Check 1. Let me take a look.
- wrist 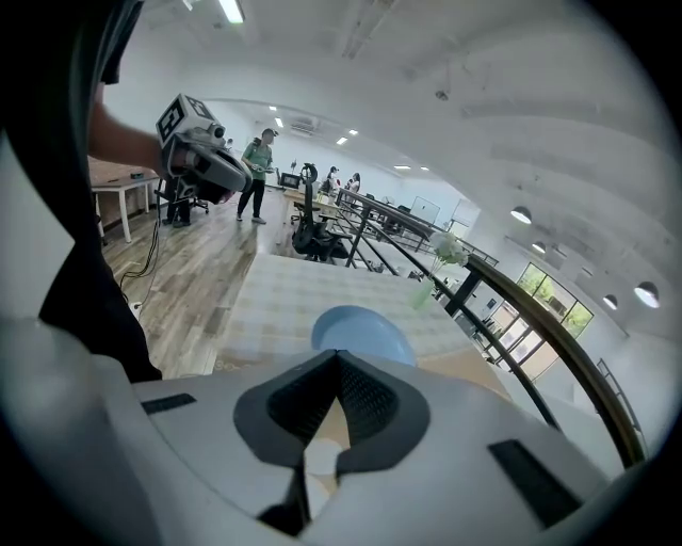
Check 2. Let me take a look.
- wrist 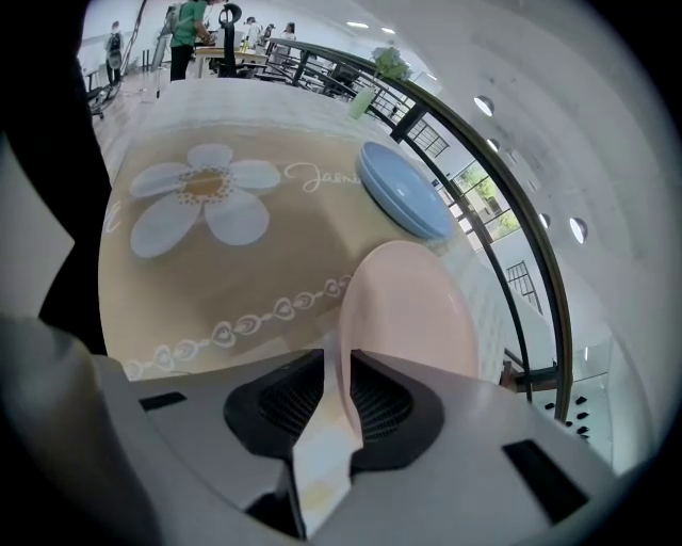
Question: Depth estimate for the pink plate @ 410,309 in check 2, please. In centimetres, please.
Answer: 18 centimeters.

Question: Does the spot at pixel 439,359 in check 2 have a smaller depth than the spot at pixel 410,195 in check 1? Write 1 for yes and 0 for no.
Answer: 1

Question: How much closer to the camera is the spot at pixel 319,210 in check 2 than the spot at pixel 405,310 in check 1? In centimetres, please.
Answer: 35 centimeters.

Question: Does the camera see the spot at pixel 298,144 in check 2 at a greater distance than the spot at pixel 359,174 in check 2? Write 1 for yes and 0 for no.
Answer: 0

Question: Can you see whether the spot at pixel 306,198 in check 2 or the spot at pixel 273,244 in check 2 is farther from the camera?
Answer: The spot at pixel 306,198 in check 2.

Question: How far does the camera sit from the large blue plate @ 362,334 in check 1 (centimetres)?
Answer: 40 centimeters.

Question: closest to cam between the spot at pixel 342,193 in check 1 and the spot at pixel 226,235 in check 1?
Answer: The spot at pixel 226,235 in check 1.

